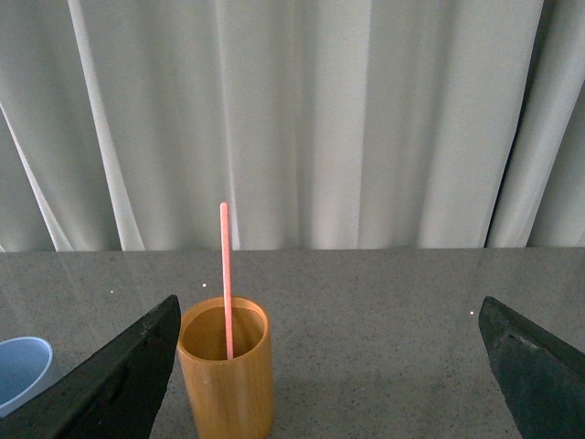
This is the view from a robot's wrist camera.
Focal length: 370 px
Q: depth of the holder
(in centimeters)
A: 28.3 cm.
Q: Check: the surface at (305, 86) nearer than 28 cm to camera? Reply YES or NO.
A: NO.
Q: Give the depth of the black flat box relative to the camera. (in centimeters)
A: Not in view.
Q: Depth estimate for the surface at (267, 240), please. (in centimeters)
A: 64.1 cm.
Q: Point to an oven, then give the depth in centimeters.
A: No oven in view.
